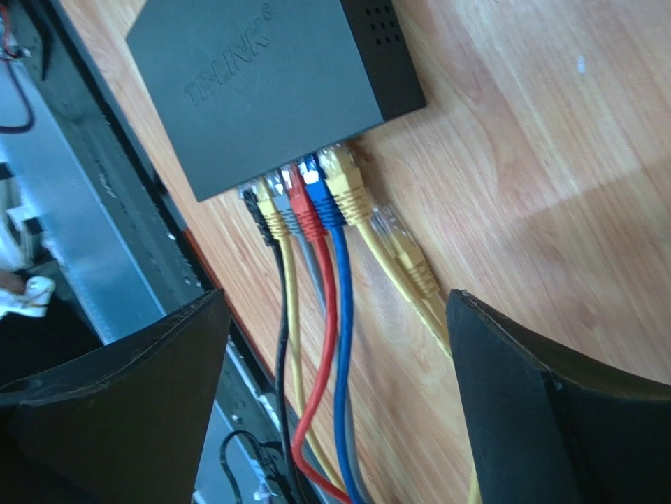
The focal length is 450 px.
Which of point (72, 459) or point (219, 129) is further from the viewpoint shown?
point (219, 129)

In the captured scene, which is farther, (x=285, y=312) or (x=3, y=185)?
(x=3, y=185)

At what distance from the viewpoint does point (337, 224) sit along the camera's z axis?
0.661 feet

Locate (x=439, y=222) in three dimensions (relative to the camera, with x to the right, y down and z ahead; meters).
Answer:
(0.042, -0.012, 0.181)

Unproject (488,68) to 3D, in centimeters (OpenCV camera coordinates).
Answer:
(4.9, -5.8, 14.2)

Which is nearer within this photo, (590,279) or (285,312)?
(590,279)

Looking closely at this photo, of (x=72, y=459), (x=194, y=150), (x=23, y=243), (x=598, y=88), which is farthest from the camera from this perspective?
(x=23, y=243)

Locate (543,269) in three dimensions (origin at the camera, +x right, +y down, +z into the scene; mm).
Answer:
(73, 6, 157)

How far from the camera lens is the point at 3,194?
2.748 ft

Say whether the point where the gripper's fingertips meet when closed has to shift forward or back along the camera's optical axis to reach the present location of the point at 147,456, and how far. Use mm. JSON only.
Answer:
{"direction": "back", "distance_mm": 59}

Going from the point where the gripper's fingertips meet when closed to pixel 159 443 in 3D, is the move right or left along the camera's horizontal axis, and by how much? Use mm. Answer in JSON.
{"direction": "left", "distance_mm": 38}

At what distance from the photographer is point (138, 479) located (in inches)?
3.40

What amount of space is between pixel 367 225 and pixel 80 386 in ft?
0.44

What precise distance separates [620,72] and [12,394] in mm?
151

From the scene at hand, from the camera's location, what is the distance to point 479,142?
0.15 metres

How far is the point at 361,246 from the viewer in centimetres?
22.1

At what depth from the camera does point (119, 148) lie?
1.288ft

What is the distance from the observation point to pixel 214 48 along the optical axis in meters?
0.20

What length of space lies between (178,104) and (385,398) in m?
0.20

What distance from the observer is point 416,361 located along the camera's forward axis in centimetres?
22.8

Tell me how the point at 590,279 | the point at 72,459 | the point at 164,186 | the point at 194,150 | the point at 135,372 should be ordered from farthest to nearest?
the point at 164,186
the point at 194,150
the point at 590,279
the point at 135,372
the point at 72,459

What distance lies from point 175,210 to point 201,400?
0.28 m

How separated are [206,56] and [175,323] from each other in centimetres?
14.0

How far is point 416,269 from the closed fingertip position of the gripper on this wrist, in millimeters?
55

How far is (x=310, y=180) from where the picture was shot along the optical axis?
0.646 ft

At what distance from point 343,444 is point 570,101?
216mm

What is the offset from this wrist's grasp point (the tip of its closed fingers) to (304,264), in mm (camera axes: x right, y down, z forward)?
(-18, -10, 113)
